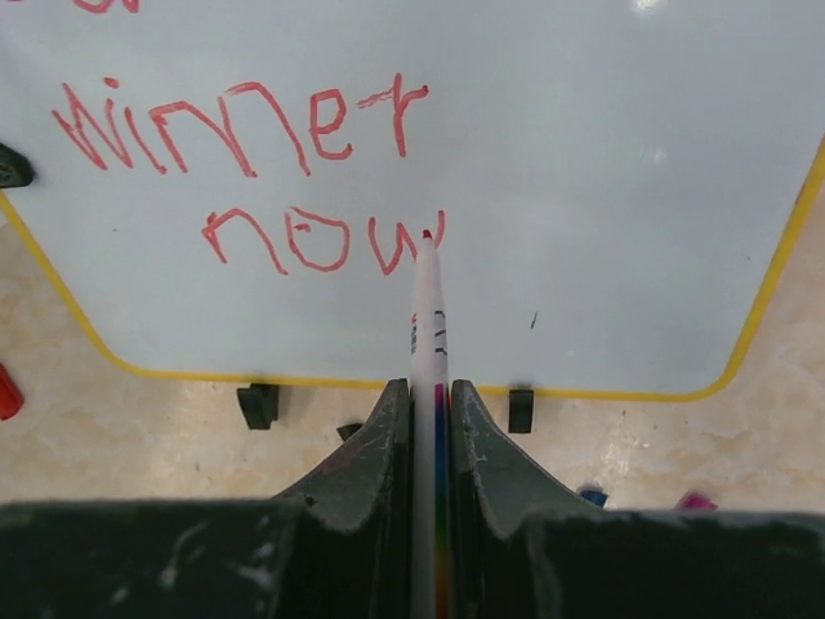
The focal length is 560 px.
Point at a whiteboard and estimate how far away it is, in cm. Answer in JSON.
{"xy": [589, 134], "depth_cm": 20.6}
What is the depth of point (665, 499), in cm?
31.9
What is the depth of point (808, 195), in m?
0.215
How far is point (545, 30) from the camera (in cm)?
18.2
